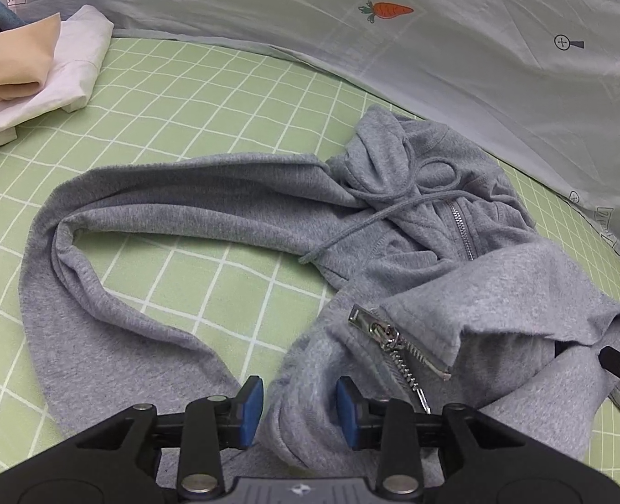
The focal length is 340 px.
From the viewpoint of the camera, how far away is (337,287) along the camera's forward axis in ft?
0.799

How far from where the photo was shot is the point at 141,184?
0.214 meters

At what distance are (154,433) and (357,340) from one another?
0.100 meters

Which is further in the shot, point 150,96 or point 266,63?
point 266,63

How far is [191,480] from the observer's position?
54 mm

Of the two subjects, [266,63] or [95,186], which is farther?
[266,63]

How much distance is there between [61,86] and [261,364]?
13.45 inches

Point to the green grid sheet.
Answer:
(191, 91)

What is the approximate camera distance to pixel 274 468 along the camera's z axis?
0.503 ft

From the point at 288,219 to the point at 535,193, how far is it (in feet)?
1.453

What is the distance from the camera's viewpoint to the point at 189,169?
0.218m

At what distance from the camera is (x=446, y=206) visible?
29.8 centimetres

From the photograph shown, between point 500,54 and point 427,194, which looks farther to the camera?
point 500,54

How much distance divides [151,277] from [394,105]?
0.408m

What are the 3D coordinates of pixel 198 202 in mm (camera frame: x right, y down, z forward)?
(-79, -37, 237)

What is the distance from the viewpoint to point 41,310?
157 mm

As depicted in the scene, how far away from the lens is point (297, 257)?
0.840 feet

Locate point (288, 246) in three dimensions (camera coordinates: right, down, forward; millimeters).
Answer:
(-15, -4, 238)
